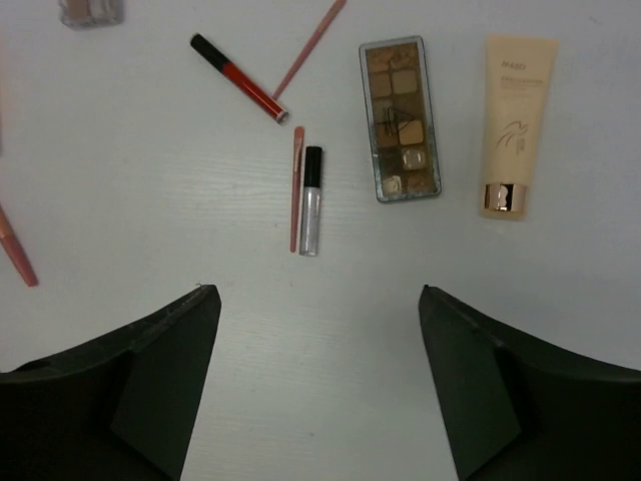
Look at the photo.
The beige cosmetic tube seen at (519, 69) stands 1.2in high.
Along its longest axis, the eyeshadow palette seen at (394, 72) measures 5.0in.
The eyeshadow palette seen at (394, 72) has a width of 2.0in.
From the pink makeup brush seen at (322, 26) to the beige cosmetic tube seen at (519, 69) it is 6.3in.
